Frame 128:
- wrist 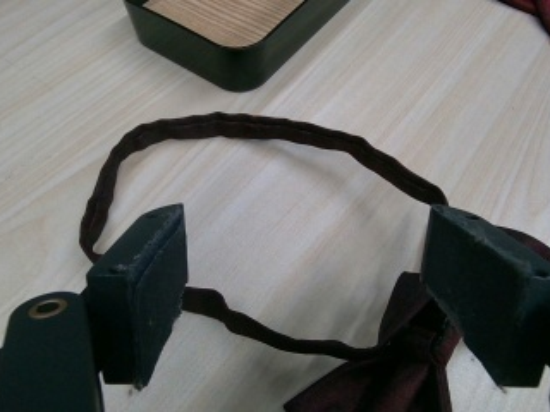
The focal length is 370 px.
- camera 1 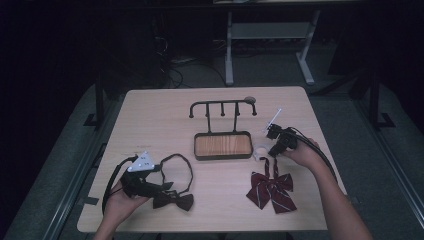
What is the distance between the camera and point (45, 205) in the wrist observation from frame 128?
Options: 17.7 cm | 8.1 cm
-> 17.7 cm
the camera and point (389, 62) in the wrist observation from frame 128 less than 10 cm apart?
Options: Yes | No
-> No
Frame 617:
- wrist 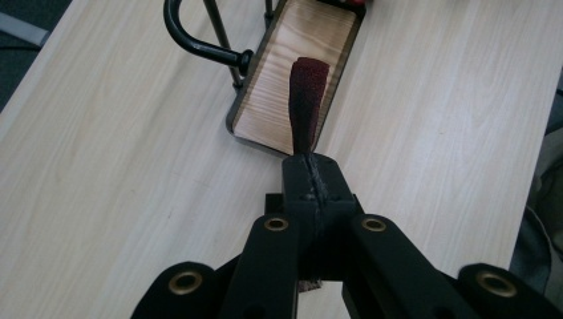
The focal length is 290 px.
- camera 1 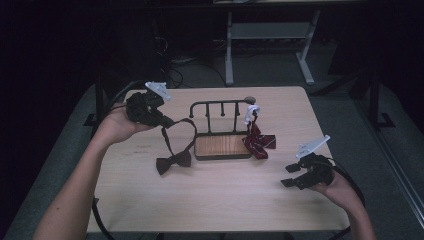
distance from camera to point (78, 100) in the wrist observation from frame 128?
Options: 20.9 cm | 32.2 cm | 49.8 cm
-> 20.9 cm
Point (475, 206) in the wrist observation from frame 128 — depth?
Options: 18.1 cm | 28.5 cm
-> 18.1 cm
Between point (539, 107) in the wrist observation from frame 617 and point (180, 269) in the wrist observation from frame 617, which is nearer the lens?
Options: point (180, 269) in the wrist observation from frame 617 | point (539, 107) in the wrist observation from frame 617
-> point (180, 269) in the wrist observation from frame 617
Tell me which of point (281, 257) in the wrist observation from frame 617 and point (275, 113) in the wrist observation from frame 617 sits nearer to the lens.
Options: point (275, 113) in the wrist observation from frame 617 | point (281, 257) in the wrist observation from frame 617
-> point (281, 257) in the wrist observation from frame 617
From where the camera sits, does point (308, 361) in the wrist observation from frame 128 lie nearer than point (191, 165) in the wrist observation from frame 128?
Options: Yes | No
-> Yes
